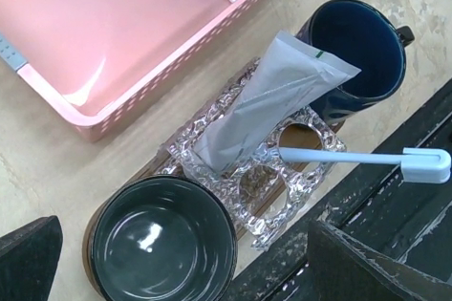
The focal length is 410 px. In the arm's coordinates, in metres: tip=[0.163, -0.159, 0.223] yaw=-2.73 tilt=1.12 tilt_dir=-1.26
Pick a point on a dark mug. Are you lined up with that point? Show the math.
Dark mug: at (161, 252)
Where the gripper would land if lowered vertically: (140, 251)
Error right in the picture: about 0.017 m
Error up in the picture: about -0.001 m
Picture right, in the arm's axes = (cos(yaw), sin(yaw)) = (cos(-2.73), sin(-2.73)) = (-0.916, -0.400)
Picture up, in the arm's axes = (-sin(yaw), cos(yaw)) = (0.400, -0.916)
Move = error right * picture right + error up * picture up = 0.017 * (-0.916, -0.400) + (-0.001) * (0.400, -0.916) = (-0.016, -0.006) m
Goal = tip + move = (0.163, -0.159) + (-0.016, -0.006) = (0.147, -0.165) m
Length of the move = sqrt((-0.016)^2 + (-0.006)^2) = 0.017 m
Lined up (within 0.02 m)? 0.017 < 0.02, so yes
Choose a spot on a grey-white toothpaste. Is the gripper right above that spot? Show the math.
Grey-white toothpaste: at (270, 99)
Where the gripper would land if lowered vertically: (140, 251)
Error right in the picture: about 0.050 m
Error up in the picture: about 0.069 m
Picture right, in the arm's axes = (cos(yaw), sin(yaw)) = (cos(-2.73), sin(-2.73)) = (-0.916, -0.400)
Picture up, in the arm's axes = (-sin(yaw), cos(yaw)) = (0.400, -0.916)
Move = error right * picture right + error up * picture up = 0.050 * (-0.916, -0.400) + 0.069 * (0.400, -0.916) = (-0.018, -0.083) m
Goal = tip + move = (0.163, -0.159) + (-0.018, -0.083) = (0.145, -0.242) m
Length of the move = sqrt((-0.018)^2 + (-0.083)^2) = 0.085 m
Lined up (within 0.02 m)? 0.085 >= 0.02, so no
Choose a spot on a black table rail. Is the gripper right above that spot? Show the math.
Black table rail: at (404, 214)
Where the gripper would land if lowered vertically: (140, 251)
Error right in the picture: about 0.274 m
Error up in the picture: about 0.044 m
Picture right, in the arm's axes = (cos(yaw), sin(yaw)) = (cos(-2.73), sin(-2.73)) = (-0.916, -0.400)
Picture up, in the arm's axes = (-sin(yaw), cos(yaw)) = (0.400, -0.916)
Move = error right * picture right + error up * picture up = 0.274 * (-0.916, -0.400) + 0.044 * (0.400, -0.916) = (-0.233, -0.150) m
Goal = tip + move = (0.163, -0.159) + (-0.233, -0.150) = (-0.070, -0.309) m
Length of the move = sqrt((-0.233)^2 + (-0.150)^2) = 0.277 m
Lined up (within 0.02 m)? 0.277 >= 0.02, so no
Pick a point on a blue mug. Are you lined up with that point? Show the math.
Blue mug: at (356, 47)
Where the gripper would land if lowered vertically: (140, 251)
Error right in the picture: about 0.178 m
Error up in the picture: about 0.178 m
Picture right, in the arm's axes = (cos(yaw), sin(yaw)) = (cos(-2.73), sin(-2.73)) = (-0.916, -0.400)
Picture up, in the arm's axes = (-sin(yaw), cos(yaw)) = (0.400, -0.916)
Move = error right * picture right + error up * picture up = 0.178 * (-0.916, -0.400) + 0.178 * (0.400, -0.916) = (-0.092, -0.234) m
Goal = tip + move = (0.163, -0.159) + (-0.092, -0.234) = (0.071, -0.393) m
Length of the move = sqrt((-0.092)^2 + (-0.234)^2) = 0.251 m
Lined up (within 0.02 m)? 0.251 >= 0.02, so no
